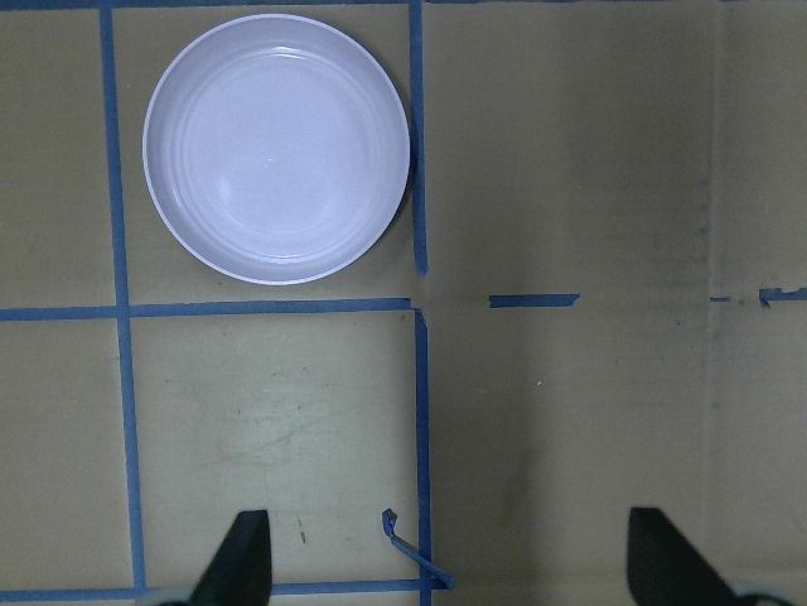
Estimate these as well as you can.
Operator: Give the straight-line distance between the lavender plate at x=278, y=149 and the tool tip.
Robot: 15 in
